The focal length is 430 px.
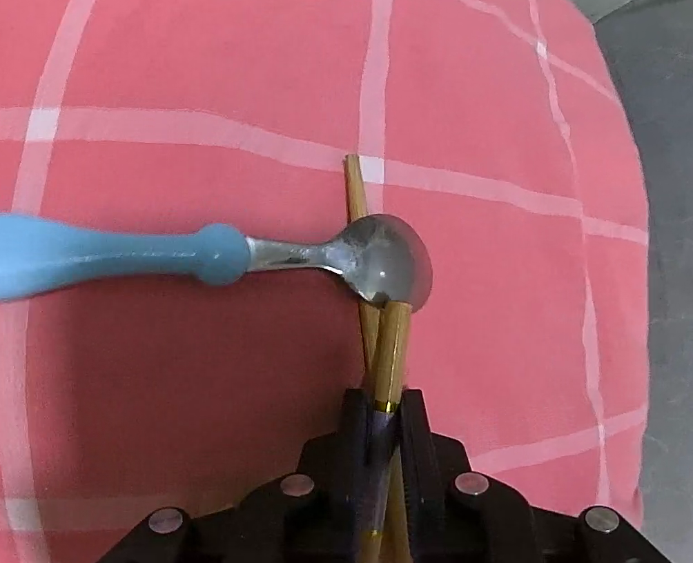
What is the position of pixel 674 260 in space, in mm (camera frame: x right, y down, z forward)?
(482, -36, 491)

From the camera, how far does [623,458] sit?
175 mm

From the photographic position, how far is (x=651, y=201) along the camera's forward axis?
53.4 centimetres

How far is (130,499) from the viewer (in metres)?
0.09

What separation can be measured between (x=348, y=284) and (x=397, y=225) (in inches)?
0.96

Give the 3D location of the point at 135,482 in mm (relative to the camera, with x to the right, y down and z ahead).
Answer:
(-56, 52, 93)

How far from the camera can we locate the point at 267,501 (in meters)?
0.07

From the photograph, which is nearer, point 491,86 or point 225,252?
point 225,252

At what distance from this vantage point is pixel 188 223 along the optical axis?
0.356 ft

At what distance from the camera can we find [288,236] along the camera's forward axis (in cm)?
12.1

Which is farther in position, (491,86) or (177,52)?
(491,86)

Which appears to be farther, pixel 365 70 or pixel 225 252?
pixel 365 70

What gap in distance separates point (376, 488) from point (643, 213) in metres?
0.23

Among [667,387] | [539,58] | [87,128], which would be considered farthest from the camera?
[667,387]

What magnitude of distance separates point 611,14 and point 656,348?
62.0 cm

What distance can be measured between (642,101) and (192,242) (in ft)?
2.44

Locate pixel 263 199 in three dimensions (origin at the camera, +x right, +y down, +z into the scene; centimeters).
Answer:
(-2.4, -2.3, 11.9)

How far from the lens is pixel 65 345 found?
91 mm

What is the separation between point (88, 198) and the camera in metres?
0.10

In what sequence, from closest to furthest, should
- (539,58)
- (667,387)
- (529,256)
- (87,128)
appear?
(87,128), (529,256), (539,58), (667,387)

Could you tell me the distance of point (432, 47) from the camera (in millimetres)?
157

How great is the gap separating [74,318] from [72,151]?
0.04 m

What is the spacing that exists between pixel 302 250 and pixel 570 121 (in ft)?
0.56
